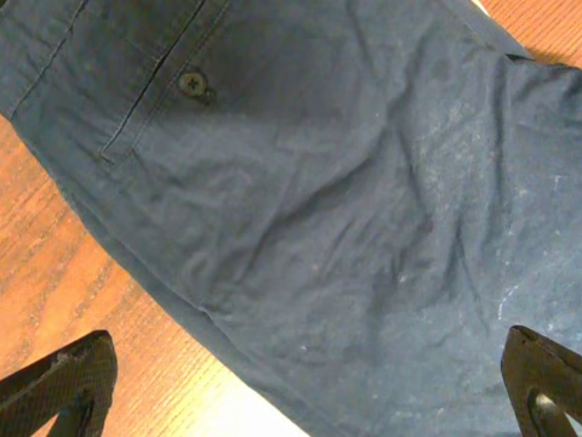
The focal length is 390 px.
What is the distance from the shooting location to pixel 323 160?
246 mm

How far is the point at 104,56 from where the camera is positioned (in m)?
0.235

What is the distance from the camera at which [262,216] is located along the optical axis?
249 mm

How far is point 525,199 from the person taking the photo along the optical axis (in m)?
0.246

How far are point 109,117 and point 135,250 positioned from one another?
0.083m

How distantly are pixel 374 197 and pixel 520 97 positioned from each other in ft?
0.369

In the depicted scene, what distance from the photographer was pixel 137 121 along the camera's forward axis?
24.3 centimetres

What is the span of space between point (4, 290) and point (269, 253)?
174 mm

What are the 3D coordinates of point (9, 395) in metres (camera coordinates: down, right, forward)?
(0.029, -0.046, 0.066)

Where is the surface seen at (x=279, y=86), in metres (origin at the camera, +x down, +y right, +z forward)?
(-0.080, -0.007, 0.240)

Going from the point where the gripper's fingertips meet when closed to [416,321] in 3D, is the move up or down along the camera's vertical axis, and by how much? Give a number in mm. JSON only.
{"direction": "down", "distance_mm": 32}

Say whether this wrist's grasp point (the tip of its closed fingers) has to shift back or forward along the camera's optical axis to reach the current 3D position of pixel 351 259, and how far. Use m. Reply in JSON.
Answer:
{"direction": "forward", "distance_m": 0.154}

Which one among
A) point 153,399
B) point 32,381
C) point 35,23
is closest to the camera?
point 32,381

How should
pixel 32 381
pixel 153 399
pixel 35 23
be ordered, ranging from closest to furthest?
pixel 32 381 < pixel 35 23 < pixel 153 399

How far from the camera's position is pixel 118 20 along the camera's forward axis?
232 mm

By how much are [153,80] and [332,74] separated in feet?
0.355

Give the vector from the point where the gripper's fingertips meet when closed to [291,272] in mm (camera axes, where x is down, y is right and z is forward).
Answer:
(0, -3, 155)

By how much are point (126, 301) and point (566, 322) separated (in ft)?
0.953

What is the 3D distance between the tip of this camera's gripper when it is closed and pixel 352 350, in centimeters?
17.1

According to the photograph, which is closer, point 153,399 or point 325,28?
point 325,28

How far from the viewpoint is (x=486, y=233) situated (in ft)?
0.809

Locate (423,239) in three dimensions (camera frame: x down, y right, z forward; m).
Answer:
(0.013, 0.085, 0.247)

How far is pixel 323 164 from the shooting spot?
0.247m

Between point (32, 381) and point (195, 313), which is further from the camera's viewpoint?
point (195, 313)

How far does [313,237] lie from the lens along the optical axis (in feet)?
0.817

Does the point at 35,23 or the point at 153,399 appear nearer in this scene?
the point at 35,23

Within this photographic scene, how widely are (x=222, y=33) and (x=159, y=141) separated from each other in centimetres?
7.5
